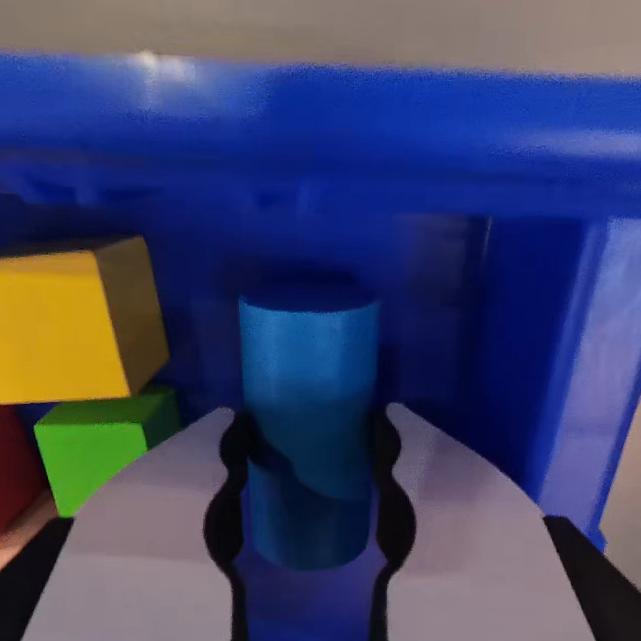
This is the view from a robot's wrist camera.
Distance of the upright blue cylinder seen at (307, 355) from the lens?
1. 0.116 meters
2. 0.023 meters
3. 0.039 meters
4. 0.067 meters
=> 1
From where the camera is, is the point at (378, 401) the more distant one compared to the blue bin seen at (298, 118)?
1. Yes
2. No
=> 1
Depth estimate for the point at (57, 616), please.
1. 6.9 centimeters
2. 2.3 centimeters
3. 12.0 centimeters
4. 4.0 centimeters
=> 1
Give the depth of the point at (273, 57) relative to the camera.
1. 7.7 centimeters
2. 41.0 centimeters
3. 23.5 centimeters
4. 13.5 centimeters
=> 4
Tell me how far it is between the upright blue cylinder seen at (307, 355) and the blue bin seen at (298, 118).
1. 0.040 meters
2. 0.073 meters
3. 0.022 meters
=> 2
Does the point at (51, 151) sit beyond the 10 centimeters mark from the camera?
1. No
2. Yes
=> 1
